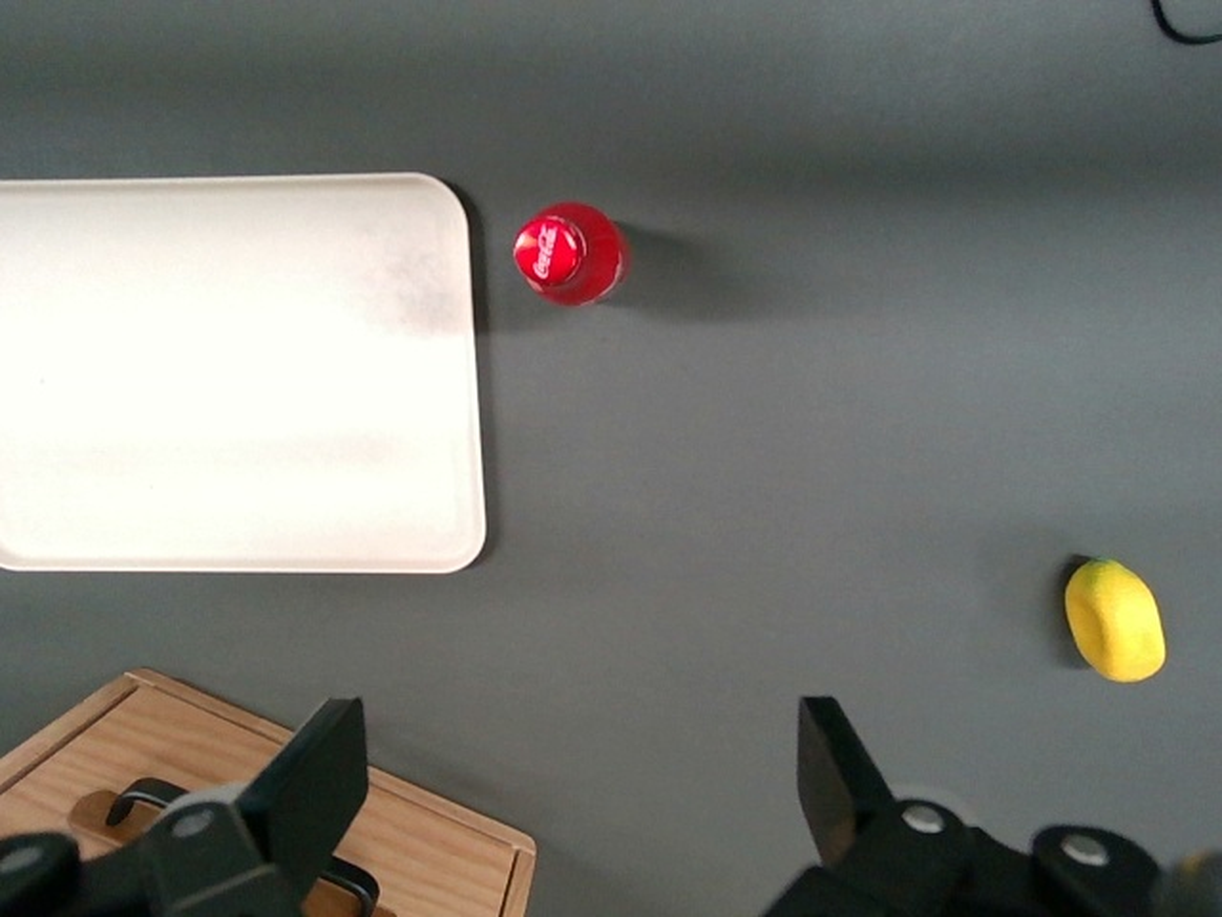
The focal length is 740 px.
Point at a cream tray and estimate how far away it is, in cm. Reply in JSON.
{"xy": [228, 373], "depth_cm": 48.9}
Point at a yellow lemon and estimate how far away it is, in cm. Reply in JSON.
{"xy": [1116, 619], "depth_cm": 46.3}
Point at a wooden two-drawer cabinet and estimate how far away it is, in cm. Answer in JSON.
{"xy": [424, 839], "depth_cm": 51.7}
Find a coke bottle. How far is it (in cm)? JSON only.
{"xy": [568, 251], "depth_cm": 29.8}
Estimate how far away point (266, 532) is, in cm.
51.4
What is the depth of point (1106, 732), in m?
0.532
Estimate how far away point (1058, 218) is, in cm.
45.0
